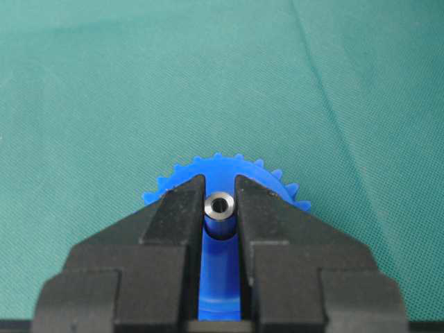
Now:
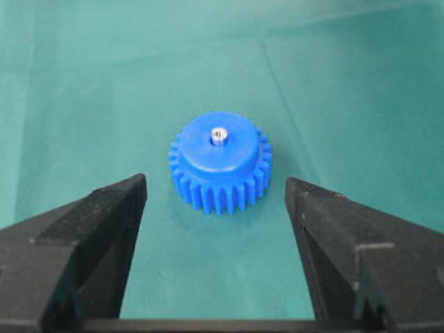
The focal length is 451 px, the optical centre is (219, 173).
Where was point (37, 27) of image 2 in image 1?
out of view
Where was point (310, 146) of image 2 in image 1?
[377, 202]
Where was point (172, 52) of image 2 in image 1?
[146, 14]
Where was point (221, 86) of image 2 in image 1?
[225, 79]
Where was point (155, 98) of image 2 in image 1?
[115, 99]
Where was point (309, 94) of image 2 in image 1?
[372, 99]
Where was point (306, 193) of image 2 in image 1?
on the gripper
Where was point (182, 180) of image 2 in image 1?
hidden
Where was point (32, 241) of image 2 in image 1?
on the gripper
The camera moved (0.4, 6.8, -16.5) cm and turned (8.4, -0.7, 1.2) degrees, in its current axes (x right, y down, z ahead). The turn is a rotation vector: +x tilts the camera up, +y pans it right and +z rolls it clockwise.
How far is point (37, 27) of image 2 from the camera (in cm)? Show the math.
In image 1: out of view, so can't triangulate
Depth ≈ 50.7 cm
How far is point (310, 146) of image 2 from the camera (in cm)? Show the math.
In image 1: (377, 202)
Lens distortion: small
With the camera's turn undone = (377, 202) rotated by (-8.4, 0.7, -1.2) degrees = (388, 266)
Disparity in y = 266 - 146 = 120 px
Pixels from centre = 266 - 173 = 93 px
Depth = (focal length × move down - pixels from centre × move ahead) / disparity = (451 × 6.8 - 93 × (-16.5)) / 120 = (3066.8 - (-1534.5)) / 120 = 4601.3 / 120 = 38.3 cm
